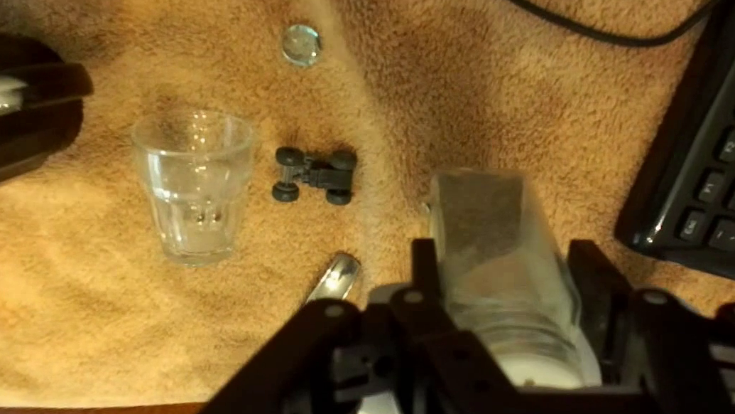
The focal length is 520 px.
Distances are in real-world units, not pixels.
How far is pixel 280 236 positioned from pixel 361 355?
0.551 ft

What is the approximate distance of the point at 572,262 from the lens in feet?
0.51

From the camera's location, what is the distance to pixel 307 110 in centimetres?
25.3

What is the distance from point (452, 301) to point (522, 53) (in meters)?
0.14

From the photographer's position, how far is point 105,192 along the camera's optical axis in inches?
11.06

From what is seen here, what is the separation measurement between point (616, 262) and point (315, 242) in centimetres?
15.4

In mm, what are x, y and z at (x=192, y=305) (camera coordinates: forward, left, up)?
(296, 96, -55)

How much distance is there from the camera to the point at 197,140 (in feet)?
0.85

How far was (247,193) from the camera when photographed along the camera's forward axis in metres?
0.27

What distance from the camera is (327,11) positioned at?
23.8 cm

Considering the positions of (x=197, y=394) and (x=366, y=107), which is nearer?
(x=366, y=107)

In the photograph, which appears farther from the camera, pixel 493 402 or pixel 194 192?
pixel 194 192

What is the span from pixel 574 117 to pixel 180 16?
189mm

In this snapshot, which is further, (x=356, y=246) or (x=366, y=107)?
(x=356, y=246)

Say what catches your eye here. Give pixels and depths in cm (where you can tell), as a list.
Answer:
- black toy chassis [315,177]: 25.0 cm
- clear glass [195,192]

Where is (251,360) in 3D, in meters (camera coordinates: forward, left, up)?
(0.102, 0.022, -0.030)

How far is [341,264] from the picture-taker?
10.82 inches

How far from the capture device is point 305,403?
0.10m
